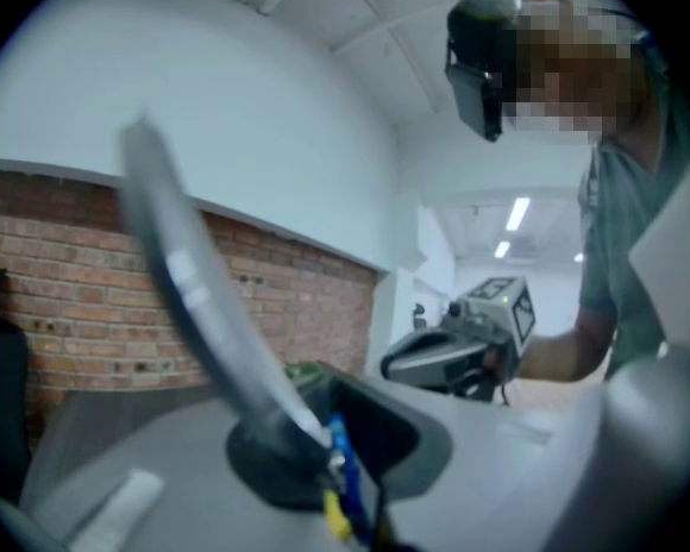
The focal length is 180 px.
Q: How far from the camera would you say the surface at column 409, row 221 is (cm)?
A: 140.4 centimeters
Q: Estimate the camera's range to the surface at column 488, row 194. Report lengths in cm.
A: 120.1 centimeters
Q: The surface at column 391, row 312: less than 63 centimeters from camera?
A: No
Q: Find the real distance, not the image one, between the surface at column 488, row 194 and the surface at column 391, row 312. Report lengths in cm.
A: 126.3 centimeters
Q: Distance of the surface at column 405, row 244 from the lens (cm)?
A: 140.1 centimeters
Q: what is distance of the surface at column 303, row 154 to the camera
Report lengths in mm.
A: 731 millimeters
